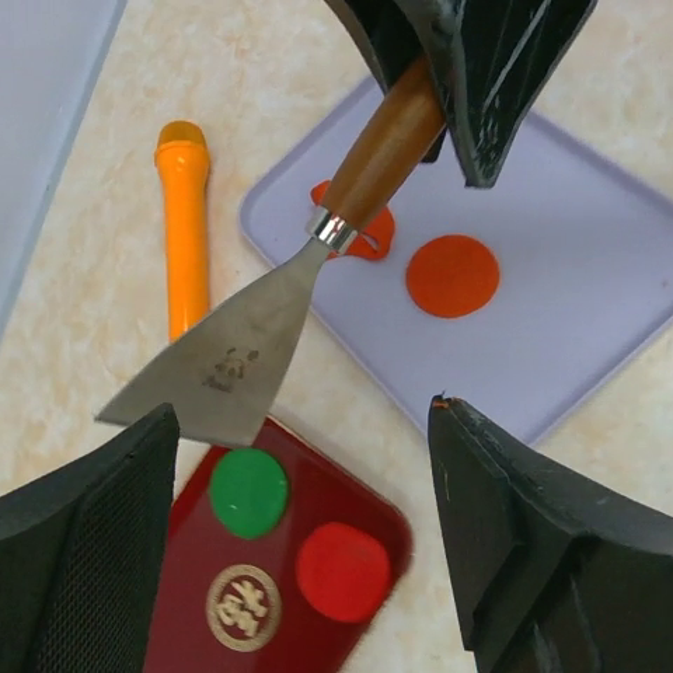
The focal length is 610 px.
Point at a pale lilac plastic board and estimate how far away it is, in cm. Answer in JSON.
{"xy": [610, 258], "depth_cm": 40.1}
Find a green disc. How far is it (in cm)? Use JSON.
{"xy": [247, 487], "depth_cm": 43.7}
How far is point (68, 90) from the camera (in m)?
0.653
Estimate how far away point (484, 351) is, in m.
0.413
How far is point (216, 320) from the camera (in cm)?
22.6
